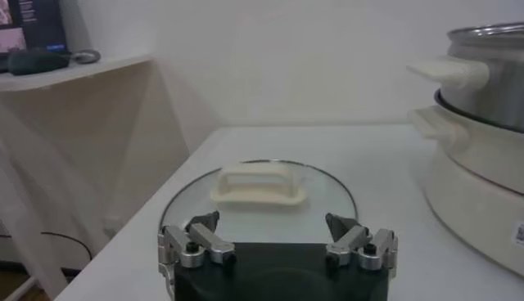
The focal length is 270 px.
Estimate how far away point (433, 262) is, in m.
0.283
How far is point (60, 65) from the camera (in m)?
0.505
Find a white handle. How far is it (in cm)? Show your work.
Position in the image: (281, 191)
Edge pixels: (217, 181), (296, 184)
Span in pixels = sqrt((296 - 217)^2 + (184 - 181)^2) = 79 px
Real span: about 11.1 cm
Depth = focal length * real span / span in pixels = 270 * 11.1 / 79 = 37.9 cm
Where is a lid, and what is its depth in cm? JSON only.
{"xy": [254, 222], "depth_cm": 36.6}
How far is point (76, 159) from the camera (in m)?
0.884
